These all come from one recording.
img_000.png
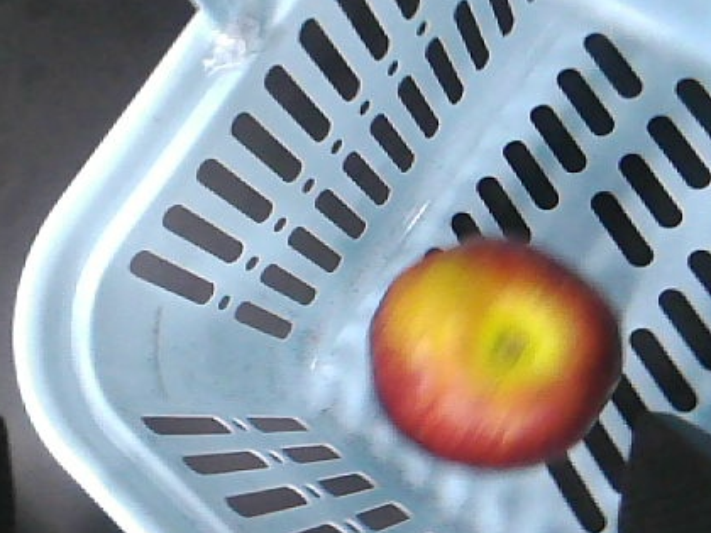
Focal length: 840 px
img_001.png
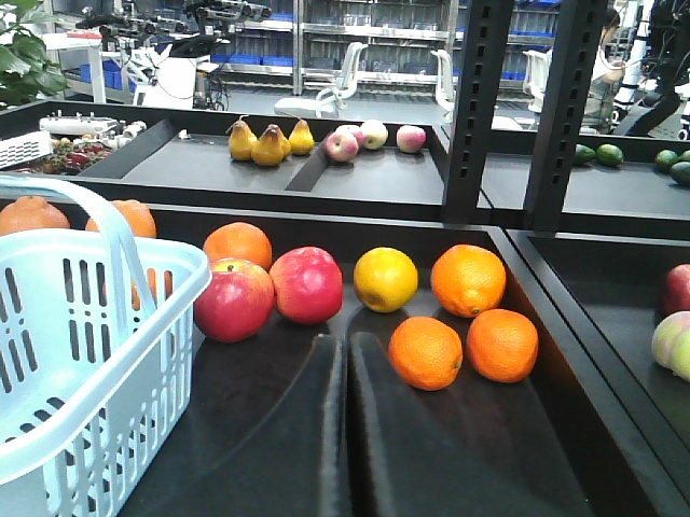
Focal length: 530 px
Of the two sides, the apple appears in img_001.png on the left.
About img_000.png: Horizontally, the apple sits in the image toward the right.
